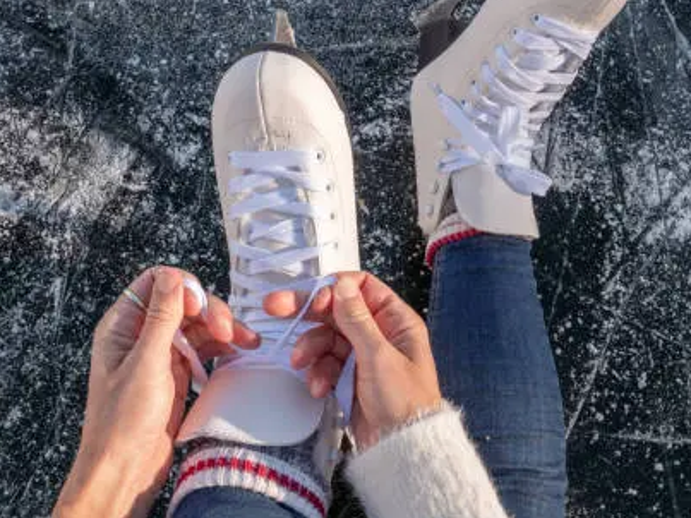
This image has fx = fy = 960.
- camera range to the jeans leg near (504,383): 55.9 centimeters
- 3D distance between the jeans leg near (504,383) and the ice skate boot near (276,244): 16.5 centimeters
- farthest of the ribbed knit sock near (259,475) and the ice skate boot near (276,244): the ice skate boot
